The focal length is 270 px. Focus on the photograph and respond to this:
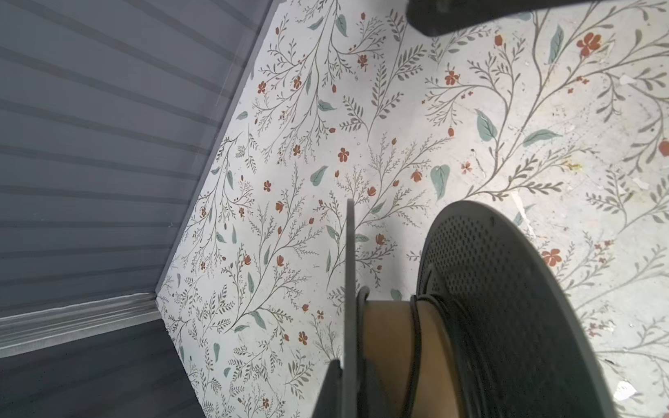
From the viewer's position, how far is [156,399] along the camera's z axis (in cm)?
53.6

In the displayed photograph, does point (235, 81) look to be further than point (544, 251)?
Yes

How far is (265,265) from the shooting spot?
423 millimetres

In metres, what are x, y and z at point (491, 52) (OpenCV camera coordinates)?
(0.148, -0.137, 0.255)

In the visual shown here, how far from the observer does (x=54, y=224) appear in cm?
46.1

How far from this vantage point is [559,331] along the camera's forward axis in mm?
76

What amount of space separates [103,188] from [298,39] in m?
0.386

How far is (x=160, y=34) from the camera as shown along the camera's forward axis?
15.95 inches

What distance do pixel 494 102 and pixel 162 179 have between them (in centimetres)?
54.4

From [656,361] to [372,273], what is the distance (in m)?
0.232

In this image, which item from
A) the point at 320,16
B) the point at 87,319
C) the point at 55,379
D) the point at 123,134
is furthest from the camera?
the point at 87,319

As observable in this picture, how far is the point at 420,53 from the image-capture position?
296 mm

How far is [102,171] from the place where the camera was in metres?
0.458

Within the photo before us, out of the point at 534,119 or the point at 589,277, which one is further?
the point at 534,119

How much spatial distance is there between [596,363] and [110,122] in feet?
1.832

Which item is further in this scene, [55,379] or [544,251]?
[55,379]

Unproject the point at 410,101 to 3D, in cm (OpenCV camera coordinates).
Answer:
(8.4, -11.0, 29.9)

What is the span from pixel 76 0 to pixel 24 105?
5.34 inches

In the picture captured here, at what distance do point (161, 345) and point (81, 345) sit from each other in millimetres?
132

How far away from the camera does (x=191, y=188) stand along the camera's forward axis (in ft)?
1.896

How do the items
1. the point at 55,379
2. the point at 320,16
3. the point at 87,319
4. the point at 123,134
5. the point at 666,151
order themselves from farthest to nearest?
the point at 87,319
the point at 55,379
the point at 123,134
the point at 320,16
the point at 666,151

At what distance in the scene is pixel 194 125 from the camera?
0.509 m

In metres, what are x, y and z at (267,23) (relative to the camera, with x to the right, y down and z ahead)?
(-0.101, -0.269, 0.443)
